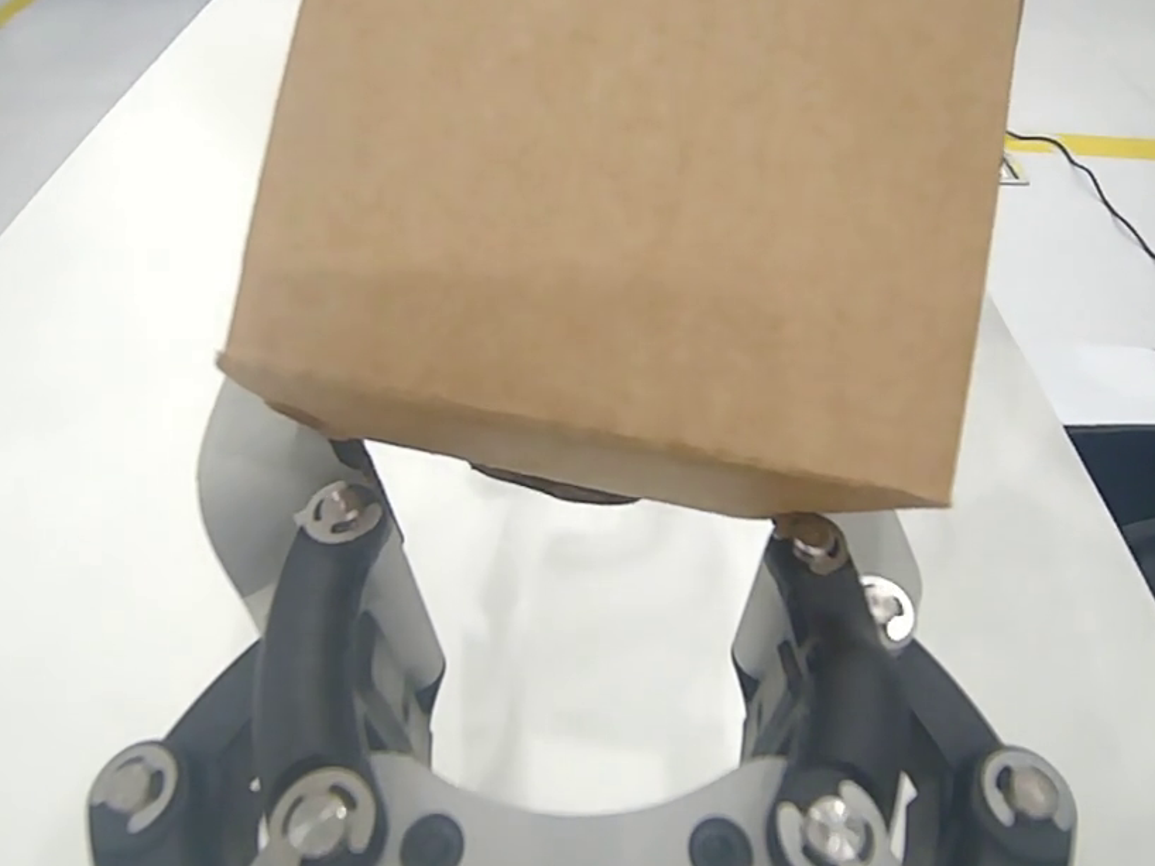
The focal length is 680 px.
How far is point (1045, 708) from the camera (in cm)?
24.9
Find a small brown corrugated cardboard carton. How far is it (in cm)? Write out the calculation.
Position in the image: (630, 188)
Endpoints: (304, 1), (1000, 150)
Apparent size = sqrt((1000 - 304)^2 + (150 - 1)^2) = 712 px
Real size ≈ 8.3 cm
Distance from the camera = focal length * real size / apparent size = 680 * 8.3 / 712 = 7.9 cm
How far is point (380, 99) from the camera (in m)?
0.076
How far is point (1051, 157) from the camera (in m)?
1.604
